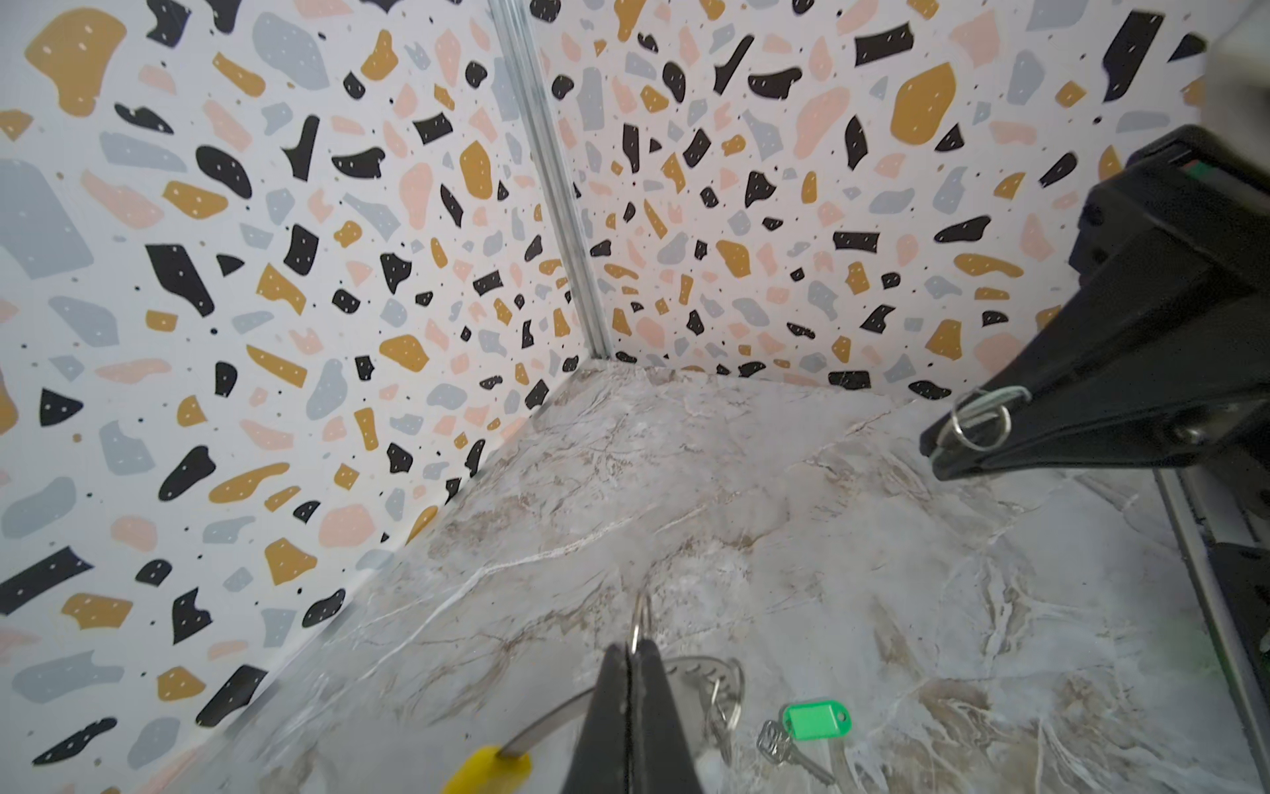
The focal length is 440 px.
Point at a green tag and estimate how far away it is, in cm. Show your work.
Pixel: (813, 720)
Endpoints: (783, 723), (849, 717)
Apparent size = sqrt((849 - 783)^2 + (723 - 717)^2) = 66 px
Real size: about 4.9 cm
Distance = focal length * real size / apparent size = 440 * 4.9 / 66 = 32.7 cm
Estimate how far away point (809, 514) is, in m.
0.47
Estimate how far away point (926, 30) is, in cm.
43.1
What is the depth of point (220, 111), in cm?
39.0
